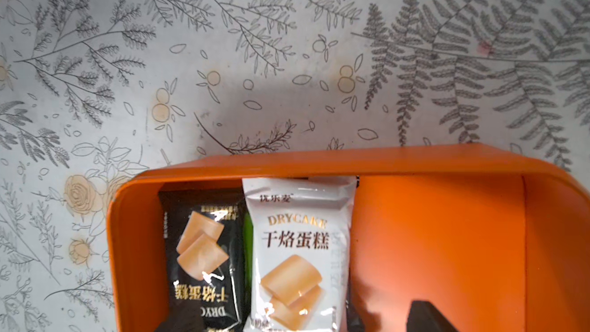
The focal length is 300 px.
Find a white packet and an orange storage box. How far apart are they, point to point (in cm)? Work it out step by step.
White packet: pixel (300, 212), depth ≈ 13.7 cm
Orange storage box: pixel (482, 234), depth ≈ 14.6 cm
Offset across the image ≈ 8.9 cm
Depth offset = 14.6 - 13.7 = 0.9 cm
Distance = √(offset across the image² + depth offset²) = √(8.9² + 0.9²) = 8.9 cm
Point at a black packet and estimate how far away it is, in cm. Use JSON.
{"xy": [217, 290], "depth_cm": 15.1}
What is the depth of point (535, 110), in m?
0.138
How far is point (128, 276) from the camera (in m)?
0.142
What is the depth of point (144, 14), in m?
0.185
